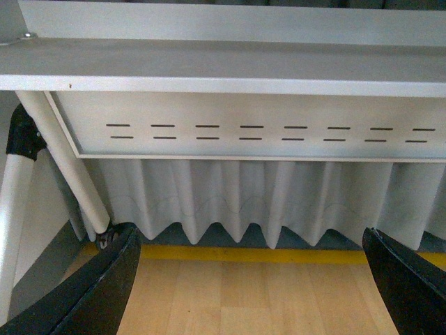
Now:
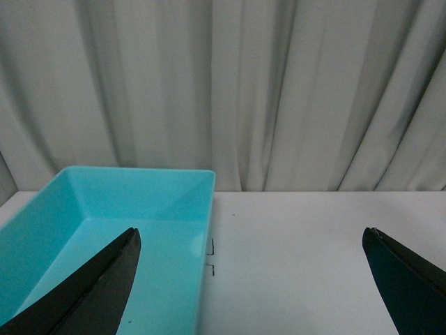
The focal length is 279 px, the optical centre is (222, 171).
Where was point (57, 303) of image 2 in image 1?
on the gripper
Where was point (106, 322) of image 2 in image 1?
on the gripper
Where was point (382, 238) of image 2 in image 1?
on the gripper
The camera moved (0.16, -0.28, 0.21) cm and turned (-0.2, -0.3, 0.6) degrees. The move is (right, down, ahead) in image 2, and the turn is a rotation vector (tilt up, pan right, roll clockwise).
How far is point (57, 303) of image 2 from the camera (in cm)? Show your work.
Match in image 1: it moves with the camera, so can't triangulate
Estimated depth ≈ 6.4 cm
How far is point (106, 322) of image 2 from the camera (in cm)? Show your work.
Match in image 1: it moves with the camera, so can't triangulate
Estimated depth ≈ 7.8 cm
